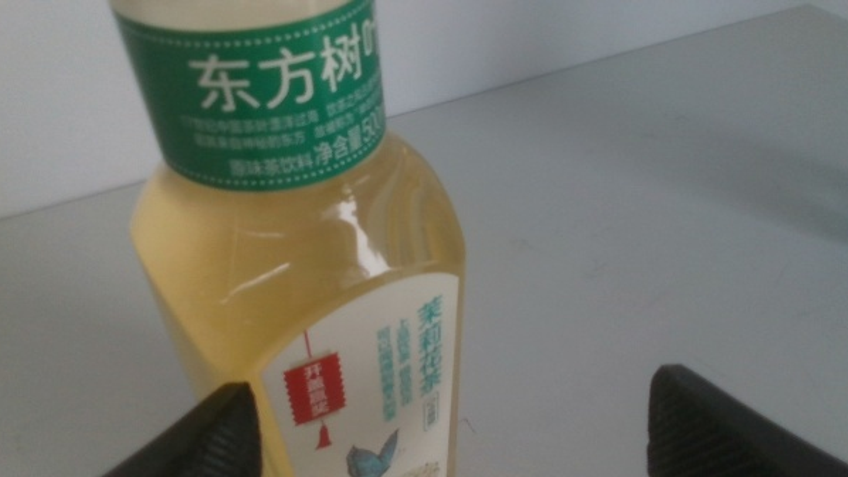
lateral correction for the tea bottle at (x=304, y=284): 3.2cm to the left.
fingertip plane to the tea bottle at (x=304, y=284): 2.1cm.
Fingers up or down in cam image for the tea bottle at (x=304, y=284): Up.
